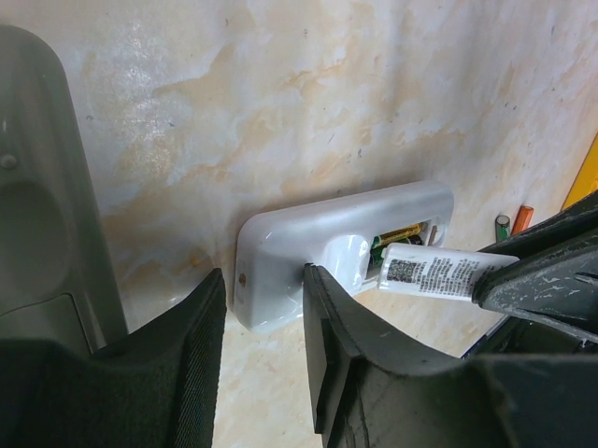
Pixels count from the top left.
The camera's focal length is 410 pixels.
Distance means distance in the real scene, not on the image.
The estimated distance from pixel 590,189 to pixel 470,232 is 10 inches.
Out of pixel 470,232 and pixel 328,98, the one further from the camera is pixel 470,232.
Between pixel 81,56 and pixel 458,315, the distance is 14 inches.
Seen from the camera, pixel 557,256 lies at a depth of 6 inches.
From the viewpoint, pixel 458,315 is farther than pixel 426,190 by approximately 6 inches.
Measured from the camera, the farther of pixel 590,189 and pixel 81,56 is pixel 590,189.
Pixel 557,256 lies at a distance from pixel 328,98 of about 4 inches.
